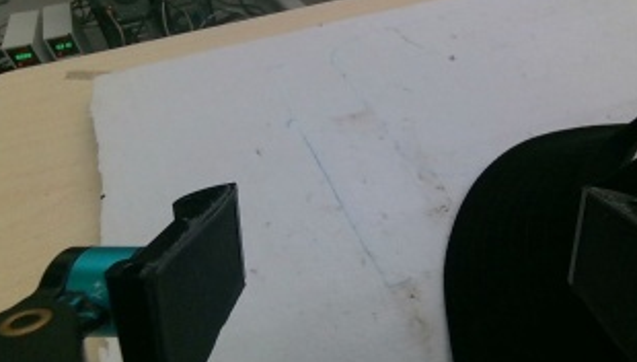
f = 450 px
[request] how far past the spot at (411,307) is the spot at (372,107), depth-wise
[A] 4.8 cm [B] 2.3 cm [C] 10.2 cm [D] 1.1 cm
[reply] [C] 10.2 cm
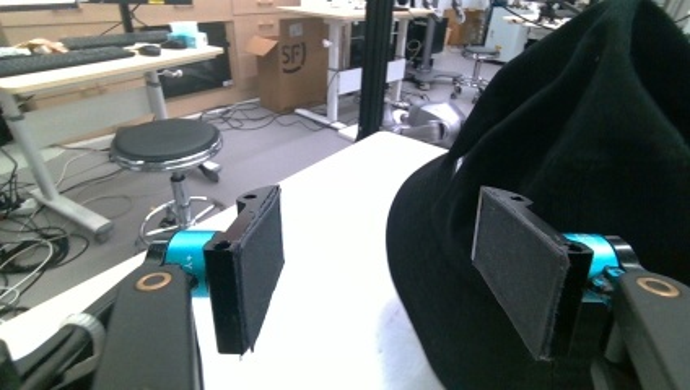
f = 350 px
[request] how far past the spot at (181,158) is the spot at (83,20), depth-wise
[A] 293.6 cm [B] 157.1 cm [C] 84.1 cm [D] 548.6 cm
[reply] [C] 84.1 cm
